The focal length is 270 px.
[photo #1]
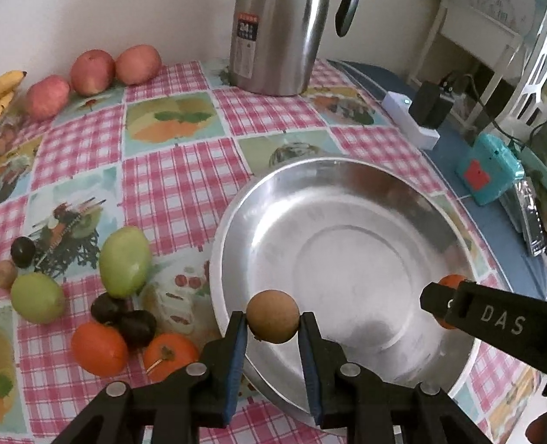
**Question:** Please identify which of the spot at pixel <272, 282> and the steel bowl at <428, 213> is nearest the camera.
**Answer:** spot at pixel <272, 282>

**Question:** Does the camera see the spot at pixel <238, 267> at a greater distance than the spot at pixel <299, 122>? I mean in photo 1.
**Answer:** no

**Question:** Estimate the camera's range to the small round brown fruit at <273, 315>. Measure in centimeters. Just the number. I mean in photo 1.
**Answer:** 10.7

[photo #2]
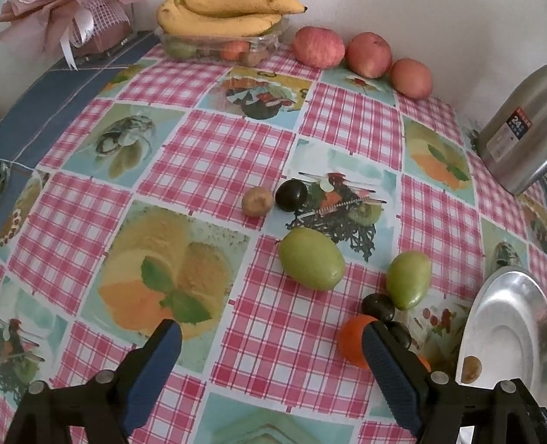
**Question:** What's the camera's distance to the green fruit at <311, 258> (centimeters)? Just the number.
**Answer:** 18.0

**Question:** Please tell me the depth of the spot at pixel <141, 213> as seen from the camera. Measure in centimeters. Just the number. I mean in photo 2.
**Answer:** 21.8

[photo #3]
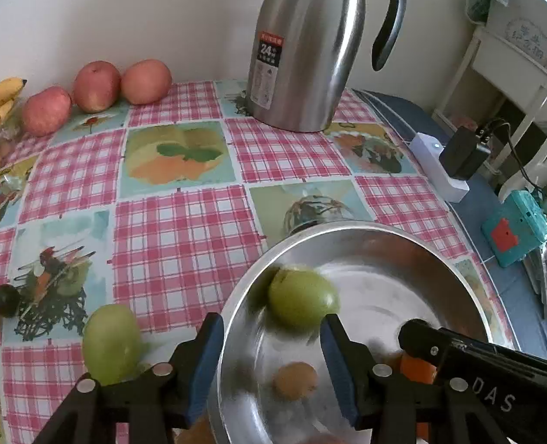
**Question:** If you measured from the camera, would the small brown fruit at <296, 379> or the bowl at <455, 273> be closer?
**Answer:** small brown fruit

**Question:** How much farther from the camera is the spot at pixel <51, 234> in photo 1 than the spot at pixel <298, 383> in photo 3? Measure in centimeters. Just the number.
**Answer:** 4.6

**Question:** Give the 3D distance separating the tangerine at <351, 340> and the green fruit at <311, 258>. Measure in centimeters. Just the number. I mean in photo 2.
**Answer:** 6.3

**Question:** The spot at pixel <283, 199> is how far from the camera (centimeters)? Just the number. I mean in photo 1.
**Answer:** 23.2

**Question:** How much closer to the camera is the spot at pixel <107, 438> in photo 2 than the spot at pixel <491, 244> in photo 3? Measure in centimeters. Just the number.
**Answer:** 24.3

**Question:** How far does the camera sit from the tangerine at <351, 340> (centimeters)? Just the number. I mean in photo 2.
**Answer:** 16.0

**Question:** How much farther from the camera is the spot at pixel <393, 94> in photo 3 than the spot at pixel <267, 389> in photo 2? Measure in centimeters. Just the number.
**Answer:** 34.5

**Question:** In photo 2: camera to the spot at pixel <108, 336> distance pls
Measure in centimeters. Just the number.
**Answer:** 16.4

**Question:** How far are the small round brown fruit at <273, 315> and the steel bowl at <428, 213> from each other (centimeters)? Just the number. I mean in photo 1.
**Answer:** 21.1

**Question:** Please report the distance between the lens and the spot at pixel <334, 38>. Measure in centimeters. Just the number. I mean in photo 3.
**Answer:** 24.2

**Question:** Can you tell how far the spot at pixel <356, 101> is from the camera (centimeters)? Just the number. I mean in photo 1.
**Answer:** 38.9

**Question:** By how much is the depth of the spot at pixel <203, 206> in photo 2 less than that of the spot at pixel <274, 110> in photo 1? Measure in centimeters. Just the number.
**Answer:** 10.2

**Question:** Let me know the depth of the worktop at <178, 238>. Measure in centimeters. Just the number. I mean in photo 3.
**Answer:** 20.8

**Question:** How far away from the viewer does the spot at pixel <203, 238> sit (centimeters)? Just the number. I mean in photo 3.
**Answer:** 21.2

